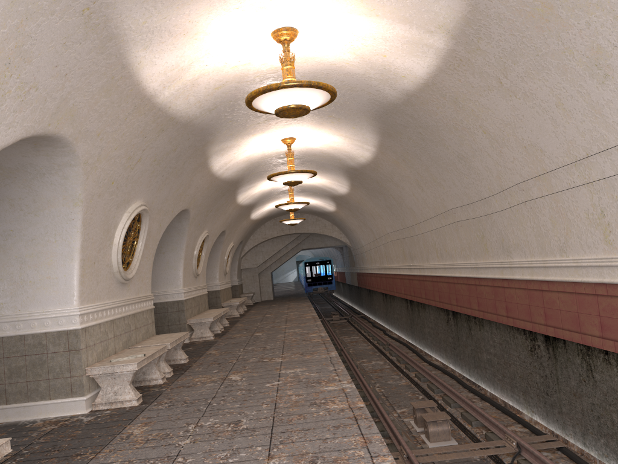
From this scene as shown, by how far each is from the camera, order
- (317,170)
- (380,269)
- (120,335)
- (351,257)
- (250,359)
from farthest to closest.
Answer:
(351,257) → (380,269) → (317,170) → (250,359) → (120,335)

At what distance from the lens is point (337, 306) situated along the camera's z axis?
31.4 metres

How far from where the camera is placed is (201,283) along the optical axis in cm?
1473

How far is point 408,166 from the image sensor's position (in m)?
9.89

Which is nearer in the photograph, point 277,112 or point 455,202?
point 277,112

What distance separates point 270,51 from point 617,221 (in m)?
4.13

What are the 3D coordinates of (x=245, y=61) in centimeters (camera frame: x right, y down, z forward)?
(-76, -205, 645)

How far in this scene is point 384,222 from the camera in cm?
1530

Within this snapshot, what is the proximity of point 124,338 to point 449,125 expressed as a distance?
18.1 ft

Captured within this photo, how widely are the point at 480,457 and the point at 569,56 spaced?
4.81 meters

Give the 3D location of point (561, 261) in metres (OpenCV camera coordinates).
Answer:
(2.84, 0.33, 6.01)

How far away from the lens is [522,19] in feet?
14.6

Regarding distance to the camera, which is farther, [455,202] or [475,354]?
[475,354]

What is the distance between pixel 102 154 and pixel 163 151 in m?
1.69

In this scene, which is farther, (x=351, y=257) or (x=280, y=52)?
(x=351, y=257)

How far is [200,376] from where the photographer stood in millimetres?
7825

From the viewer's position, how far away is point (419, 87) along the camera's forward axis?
6756 mm

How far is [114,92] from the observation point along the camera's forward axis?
17.4 feet

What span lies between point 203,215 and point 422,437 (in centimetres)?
737

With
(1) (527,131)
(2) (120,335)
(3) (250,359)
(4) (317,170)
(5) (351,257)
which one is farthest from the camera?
(5) (351,257)

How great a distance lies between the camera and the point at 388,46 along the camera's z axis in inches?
237

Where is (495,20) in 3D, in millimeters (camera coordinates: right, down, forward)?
(1640, -1851, 4698)

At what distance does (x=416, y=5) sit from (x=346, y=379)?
4.26 meters
